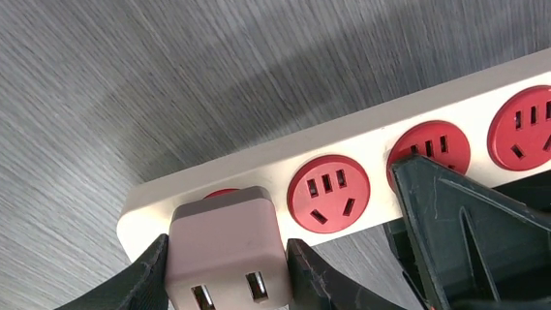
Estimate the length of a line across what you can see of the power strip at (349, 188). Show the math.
Actual size ≈ 5.3 cm
Opposite edges: (327, 122), (362, 228)
Size in the image = √((362 - 327)² + (228 - 122)²) = 112 px
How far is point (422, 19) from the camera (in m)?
0.21
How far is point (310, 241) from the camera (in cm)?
18.0
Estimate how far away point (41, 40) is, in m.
0.16
